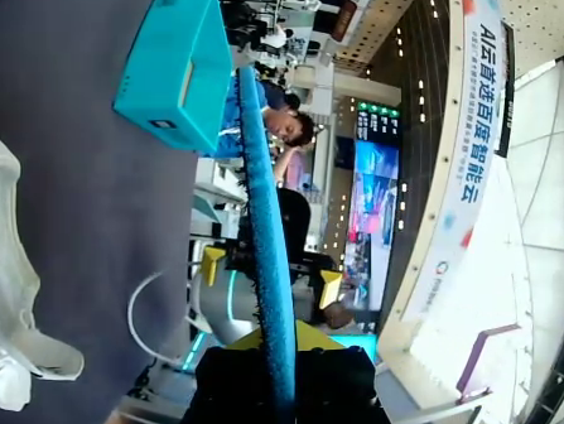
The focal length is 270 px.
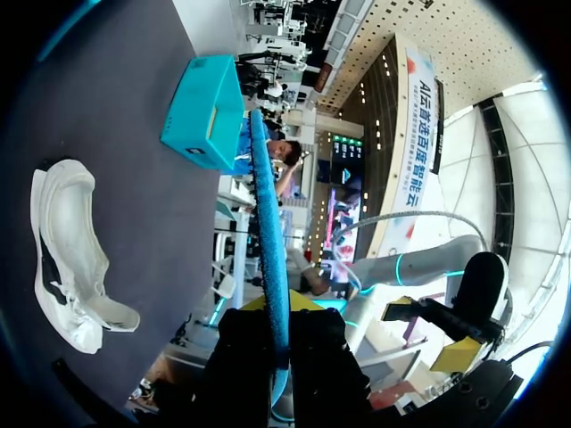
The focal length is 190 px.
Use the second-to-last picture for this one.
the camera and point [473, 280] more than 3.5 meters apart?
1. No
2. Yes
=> 2
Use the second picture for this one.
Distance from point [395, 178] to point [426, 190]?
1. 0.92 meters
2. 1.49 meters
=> 2
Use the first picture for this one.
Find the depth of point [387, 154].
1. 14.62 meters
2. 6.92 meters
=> 2
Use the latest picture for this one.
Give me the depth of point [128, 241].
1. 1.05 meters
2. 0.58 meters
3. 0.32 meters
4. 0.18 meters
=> 3
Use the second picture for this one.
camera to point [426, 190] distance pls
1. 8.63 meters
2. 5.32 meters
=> 2
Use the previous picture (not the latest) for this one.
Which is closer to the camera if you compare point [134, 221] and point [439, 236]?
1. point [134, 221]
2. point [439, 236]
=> 1
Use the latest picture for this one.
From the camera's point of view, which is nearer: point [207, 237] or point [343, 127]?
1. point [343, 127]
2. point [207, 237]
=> 2
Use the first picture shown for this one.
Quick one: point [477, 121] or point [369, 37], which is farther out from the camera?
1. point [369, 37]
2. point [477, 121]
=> 1
